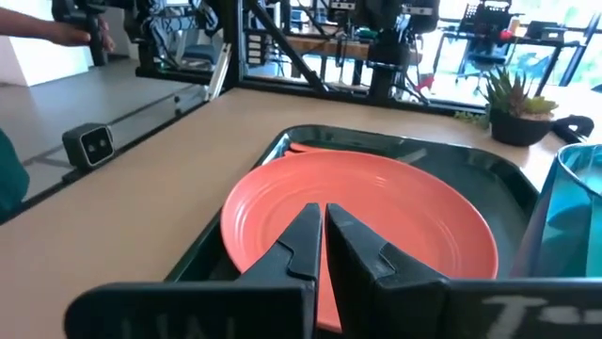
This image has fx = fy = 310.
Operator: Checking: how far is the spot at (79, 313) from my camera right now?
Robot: 3.6 centimetres
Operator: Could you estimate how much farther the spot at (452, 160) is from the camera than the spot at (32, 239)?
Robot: 19.5 centimetres
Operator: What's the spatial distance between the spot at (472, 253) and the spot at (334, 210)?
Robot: 21.7 centimetres
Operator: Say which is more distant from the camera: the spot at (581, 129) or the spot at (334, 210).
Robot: The spot at (581, 129)
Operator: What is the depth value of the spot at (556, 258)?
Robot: 12.6 centimetres
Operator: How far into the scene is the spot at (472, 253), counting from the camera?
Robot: 25.7 centimetres
